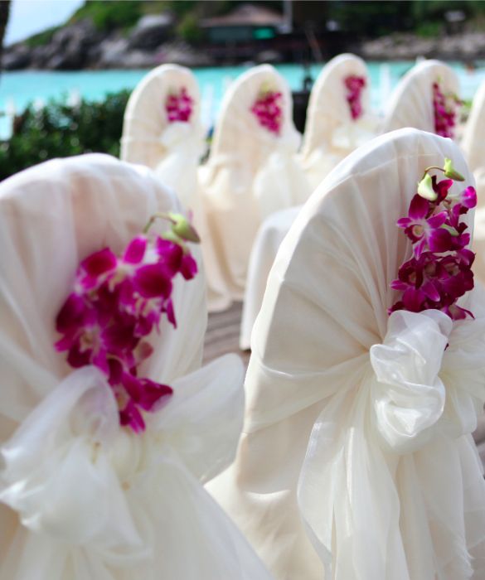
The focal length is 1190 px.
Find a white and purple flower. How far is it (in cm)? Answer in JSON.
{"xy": [436, 247], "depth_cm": 160.2}
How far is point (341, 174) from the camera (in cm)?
162.1
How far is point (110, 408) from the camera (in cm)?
147.7
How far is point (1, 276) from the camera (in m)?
1.461
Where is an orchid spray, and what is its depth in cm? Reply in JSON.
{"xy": [126, 312], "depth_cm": 146.0}
